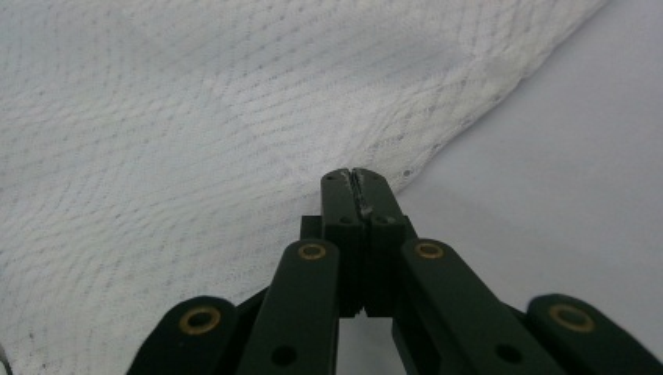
<question>Need depth of point (x=346, y=344) from the camera.
A) 177 mm
B) 301 mm
C) 104 mm</question>
<answer>C)</answer>
<question>Need depth of point (x=413, y=135) from the camera.
A) 30 mm
B) 70 mm
C) 46 mm
D) 107 mm</question>
<answer>D)</answer>
<question>Based on this photo, what's the distance between point (x=480, y=324) and point (x=294, y=128)?
A) 98 mm
B) 152 mm</question>
<answer>A)</answer>
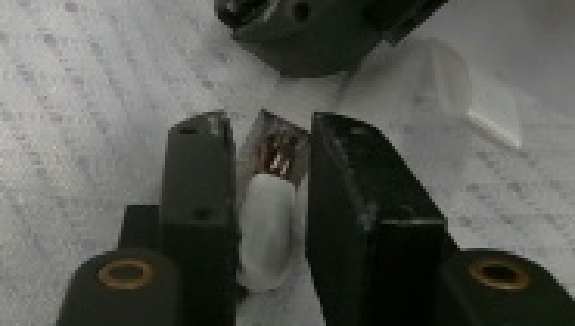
<question>Need depth of point (x=110, y=184) from the camera.
A) 52 mm
B) 106 mm
C) 152 mm
D) 74 mm</question>
<answer>B)</answer>
<question>Need depth of point (x=188, y=38) from the camera.
A) 246 mm
B) 121 mm
C) 59 mm</question>
<answer>B)</answer>
<question>Based on this photo, what's the distance between point (x=188, y=38) and point (x=461, y=38)?
A) 14 mm
B) 39 mm
C) 64 mm
D) 24 mm</question>
<answer>C)</answer>
